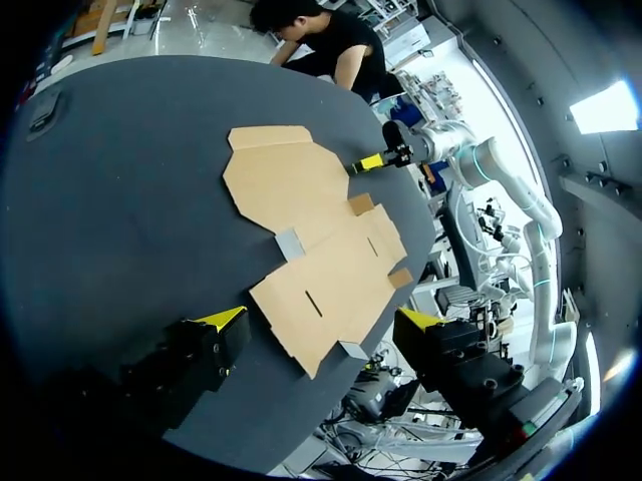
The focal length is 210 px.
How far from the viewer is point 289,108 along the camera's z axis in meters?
0.39

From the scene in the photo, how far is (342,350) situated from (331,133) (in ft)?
1.48

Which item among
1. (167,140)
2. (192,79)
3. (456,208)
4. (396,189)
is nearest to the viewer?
(167,140)

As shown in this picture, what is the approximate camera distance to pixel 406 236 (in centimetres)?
55.0

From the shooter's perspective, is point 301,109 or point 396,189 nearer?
point 301,109

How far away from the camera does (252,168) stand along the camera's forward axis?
0.920ft

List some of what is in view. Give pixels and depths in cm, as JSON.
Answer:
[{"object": "box", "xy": [312, 230], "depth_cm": 32.2}]

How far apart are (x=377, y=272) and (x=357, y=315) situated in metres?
0.11

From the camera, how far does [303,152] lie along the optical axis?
36.8 cm

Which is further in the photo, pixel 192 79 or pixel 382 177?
pixel 382 177

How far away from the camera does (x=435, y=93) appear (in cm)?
336.6

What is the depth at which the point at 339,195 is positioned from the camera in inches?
15.55

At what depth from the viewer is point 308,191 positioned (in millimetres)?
342

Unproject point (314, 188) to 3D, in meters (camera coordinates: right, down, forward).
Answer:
(-0.014, -0.080, 0.355)

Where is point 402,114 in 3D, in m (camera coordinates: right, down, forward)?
(1.638, -2.486, 3.617)

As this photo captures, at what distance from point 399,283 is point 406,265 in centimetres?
9.9

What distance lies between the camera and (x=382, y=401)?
2.849 ft

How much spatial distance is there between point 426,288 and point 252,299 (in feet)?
5.65
